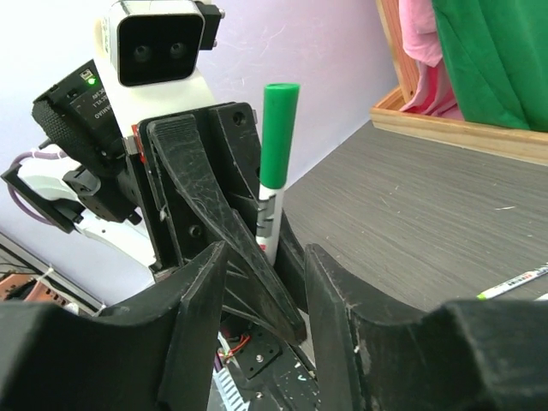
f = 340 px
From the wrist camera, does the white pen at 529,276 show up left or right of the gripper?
right
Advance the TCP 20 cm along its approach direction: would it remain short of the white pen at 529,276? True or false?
false
